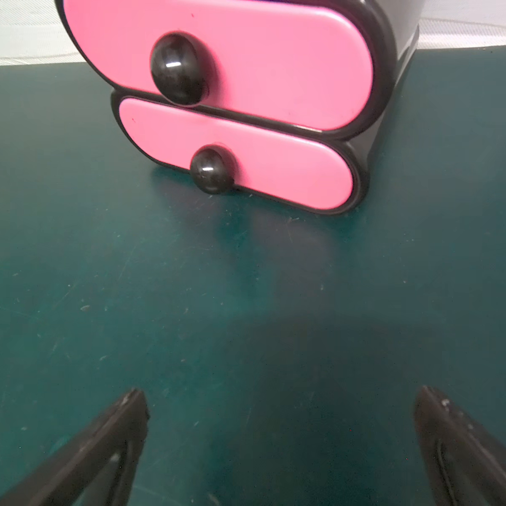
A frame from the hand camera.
**What forward distance along the approach axis separates the fingertips from the black knobs at column 212, row 170 (inches)?**
4.8 inches

**how much do we translate the arm in the plane perpendicular to the gripper's axis to target the black knobs at column 212, row 170
I need it in inches.**
1.6 inches left, then 1.9 inches up

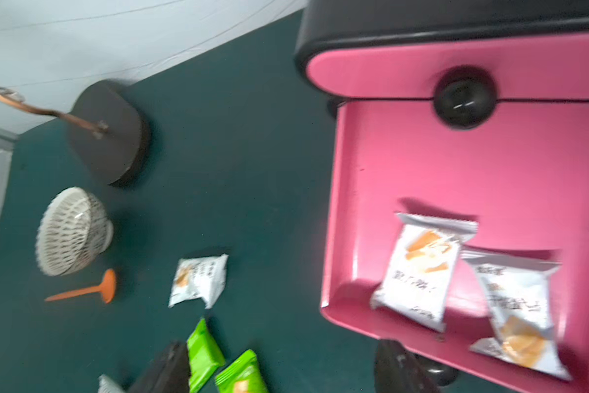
**What forward distance along the approach axis separates the fingertips from the pink drawer at column 456, row 164 (inches)?**
6.4 inches

